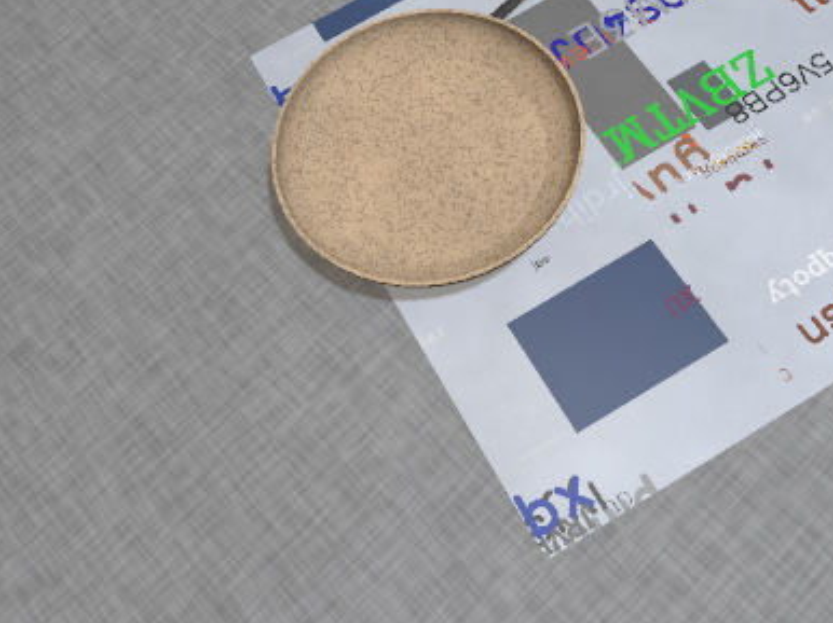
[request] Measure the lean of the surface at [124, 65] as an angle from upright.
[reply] ~90°.
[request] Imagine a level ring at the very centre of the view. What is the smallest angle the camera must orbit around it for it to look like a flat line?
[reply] ~69°.
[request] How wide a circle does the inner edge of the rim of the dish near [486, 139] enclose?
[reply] ~4 inches.
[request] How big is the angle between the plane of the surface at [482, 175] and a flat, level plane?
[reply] ~0°.
